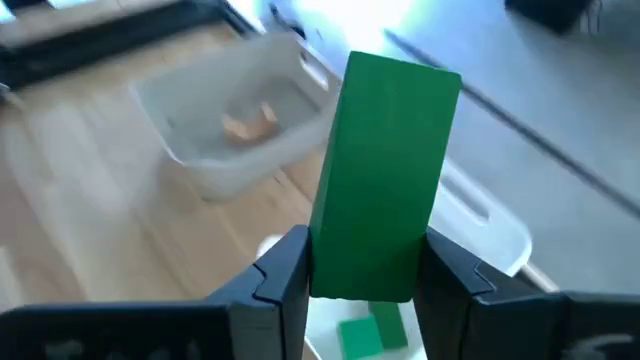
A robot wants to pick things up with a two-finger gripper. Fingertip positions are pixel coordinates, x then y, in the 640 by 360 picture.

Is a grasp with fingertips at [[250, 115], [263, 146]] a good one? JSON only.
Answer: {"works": true}

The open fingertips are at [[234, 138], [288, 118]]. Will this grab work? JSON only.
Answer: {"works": false, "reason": "finger_hits_object"}

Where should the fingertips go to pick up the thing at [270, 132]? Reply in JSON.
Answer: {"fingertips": [[214, 142], [285, 122]]}

